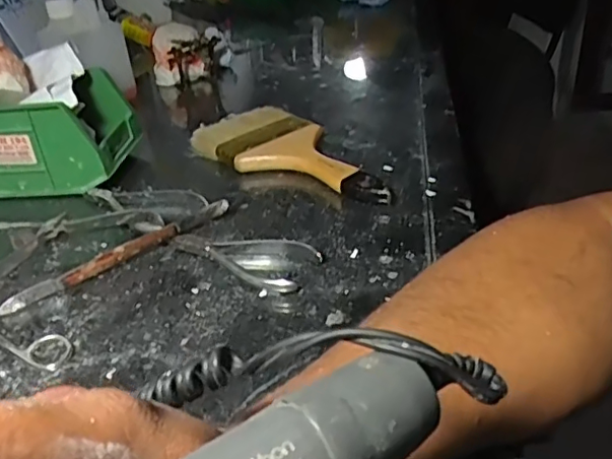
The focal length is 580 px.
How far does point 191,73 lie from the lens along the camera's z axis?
80.8 cm

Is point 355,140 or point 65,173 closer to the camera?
point 65,173

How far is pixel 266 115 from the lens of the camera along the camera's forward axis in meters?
0.594

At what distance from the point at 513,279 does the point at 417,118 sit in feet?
1.188

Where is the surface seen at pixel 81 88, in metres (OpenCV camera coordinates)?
(-0.221, -0.138, 0.564)

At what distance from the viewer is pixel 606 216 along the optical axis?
295 millimetres

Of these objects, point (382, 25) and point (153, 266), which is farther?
point (382, 25)

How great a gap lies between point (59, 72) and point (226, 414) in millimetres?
394

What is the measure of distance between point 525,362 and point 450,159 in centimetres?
31.1

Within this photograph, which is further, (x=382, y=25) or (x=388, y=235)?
(x=382, y=25)

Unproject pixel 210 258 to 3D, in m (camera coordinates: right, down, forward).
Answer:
(-0.068, 0.020, 0.410)

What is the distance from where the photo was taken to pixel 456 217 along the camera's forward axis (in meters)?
0.434

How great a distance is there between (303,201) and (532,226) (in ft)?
0.706

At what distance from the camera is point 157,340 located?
13.53 inches

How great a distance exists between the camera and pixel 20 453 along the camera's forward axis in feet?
0.342

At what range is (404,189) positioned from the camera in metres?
0.478

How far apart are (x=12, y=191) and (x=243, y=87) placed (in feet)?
1.214

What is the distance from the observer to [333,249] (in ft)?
1.335

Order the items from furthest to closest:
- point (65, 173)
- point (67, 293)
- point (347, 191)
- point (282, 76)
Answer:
point (282, 76) → point (65, 173) → point (347, 191) → point (67, 293)

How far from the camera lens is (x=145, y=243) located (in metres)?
0.415

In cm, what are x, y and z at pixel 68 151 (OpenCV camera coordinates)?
(-20.8, -6.8, 50.2)

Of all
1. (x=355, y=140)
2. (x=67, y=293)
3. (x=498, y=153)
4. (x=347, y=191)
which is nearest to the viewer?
(x=67, y=293)

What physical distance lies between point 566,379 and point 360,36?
103.3 cm
